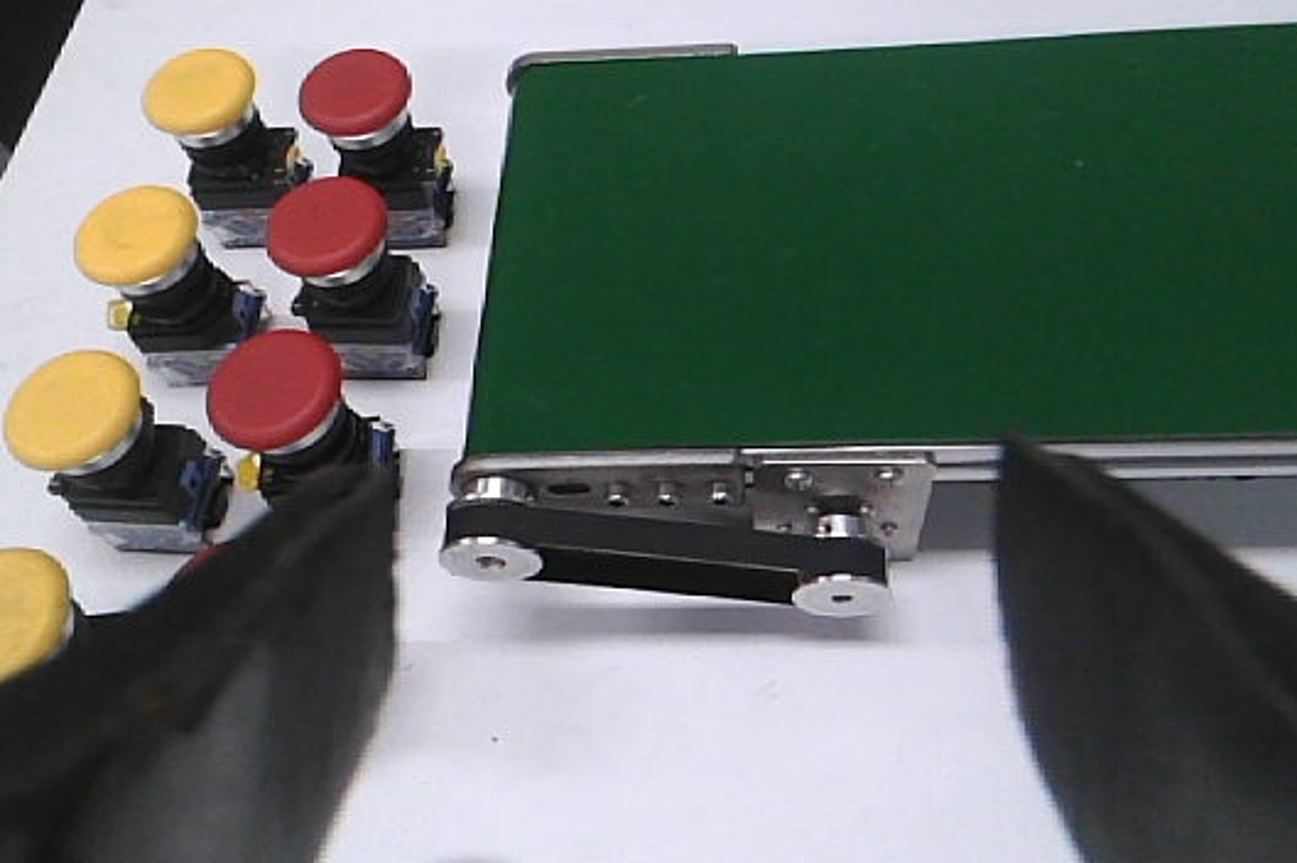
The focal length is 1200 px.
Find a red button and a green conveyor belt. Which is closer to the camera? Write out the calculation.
Red button: at (356, 91), depth ~ 40.7 cm
Green conveyor belt: at (1195, 234), depth ~ 35.4 cm
Compare the depths: 35.4 < 40.7
Closer to the camera: green conveyor belt
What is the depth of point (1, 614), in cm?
30.8
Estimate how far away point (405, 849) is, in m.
0.339
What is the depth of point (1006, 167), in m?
0.375
